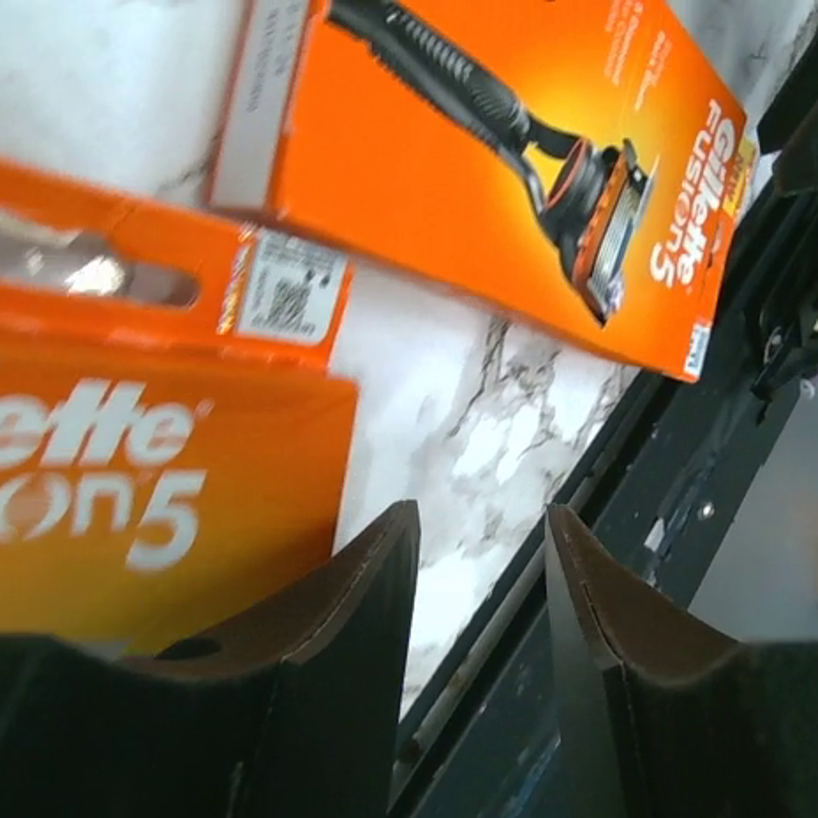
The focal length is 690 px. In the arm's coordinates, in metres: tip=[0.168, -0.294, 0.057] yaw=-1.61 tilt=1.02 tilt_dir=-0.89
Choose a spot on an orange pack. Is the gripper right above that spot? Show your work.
Orange pack: at (538, 154)
Going straight down, the gripper lands at: (351, 474)
Offset right in the image ≈ 0.045 m
Offset up in the image ≈ 0.078 m
Image right, in the arm's axes = (cos(yaw), sin(yaw)) = (cos(-1.61), sin(-1.61)) = (-0.039, -0.999)
Image up, in the arm's axes = (-sin(yaw), cos(yaw)) = (0.999, -0.039)
Move = offset right × image right + offset up × image up = 0.045 × (-0.039, -0.999) + 0.078 × (0.999, -0.039) = (0.076, -0.048) m
Goal = tip + move = (0.168, -0.294) + (0.076, -0.048) = (0.244, -0.342) m
Length of the move = √(0.076² + (-0.048)²) = 0.090 m
Lined up (within 0.02 m)? 0.090 ≥ 0.02, so no
